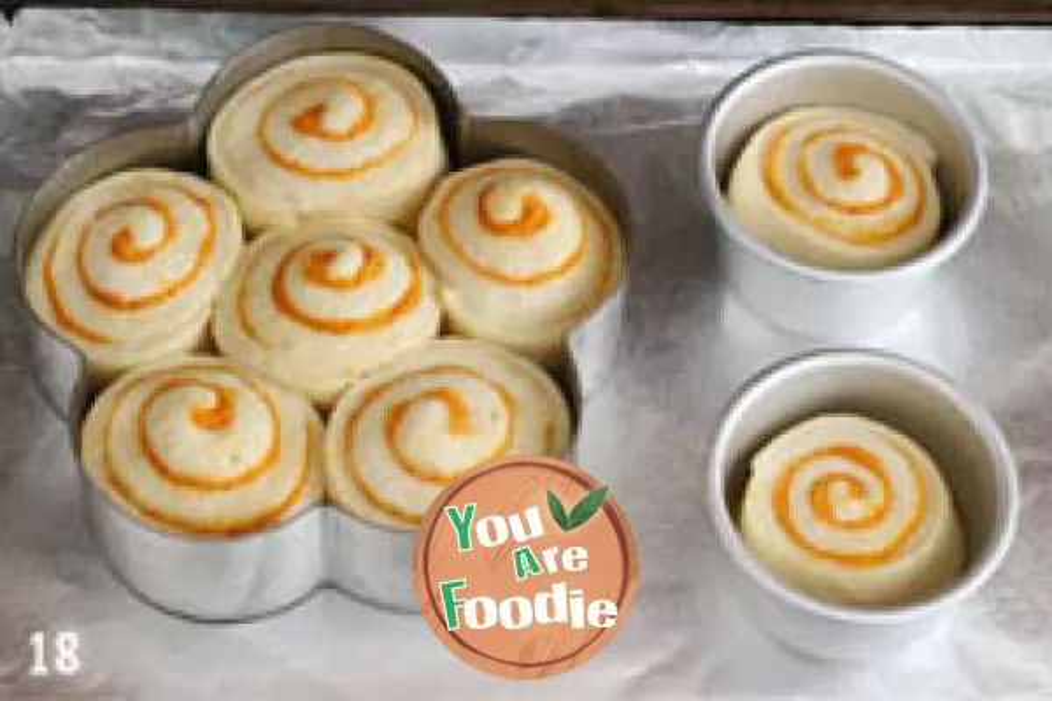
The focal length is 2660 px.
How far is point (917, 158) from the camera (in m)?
0.916
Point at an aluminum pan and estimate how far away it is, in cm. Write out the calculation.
Location: (314, 530)
Opposite edges: (183, 614), (414, 51)
Apparent size = sqrt((414 - 183)^2 + (614 - 51)^2) = 609 px
Real size: about 19.2 cm
Depth = focal length * real size / apparent size = 2660 * 19.2 / 609 = 83.9 cm
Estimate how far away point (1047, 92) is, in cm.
99.3
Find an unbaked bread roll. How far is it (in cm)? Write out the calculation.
Location: (437, 426)
Opposite edges: (326, 472), (549, 379)
Apparent size = sqrt((549 - 326)^2 + (472 - 379)^2) = 242 px
Real size: about 7.6 cm
Depth = focal length * real size / apparent size = 2660 * 7.6 / 242 = 83.5 cm
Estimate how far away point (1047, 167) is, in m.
0.975
